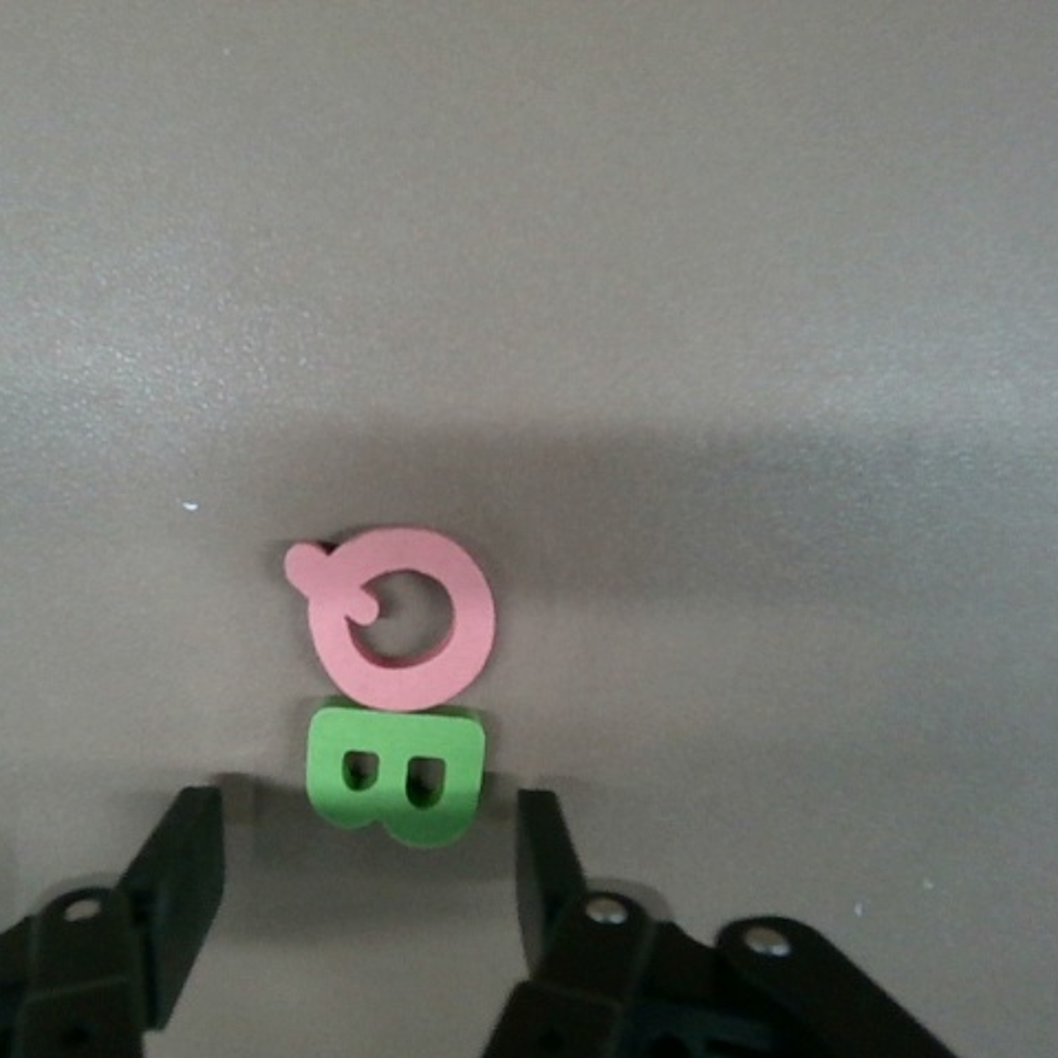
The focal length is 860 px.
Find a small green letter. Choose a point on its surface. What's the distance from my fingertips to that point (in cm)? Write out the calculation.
Where the fingertips would meet: pixel (365, 861), depth ≈ 16.4 cm
Small green letter: pixel (395, 770), depth ≈ 15.3 cm
Forward = object depth - fingertip depth = 15.3 - 16.4 = -1.1 cm
Right of the fingertips ≈ 0.6 cm
Down from the fingertips ≈ -2.1 cm
Straight-line distance = √(forward² + right² + down²) = √((-1.1)² + 0.6² + (-2.1)²) = 2.4 cm
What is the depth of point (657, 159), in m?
0.147
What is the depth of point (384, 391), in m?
0.152
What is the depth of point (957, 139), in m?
0.146
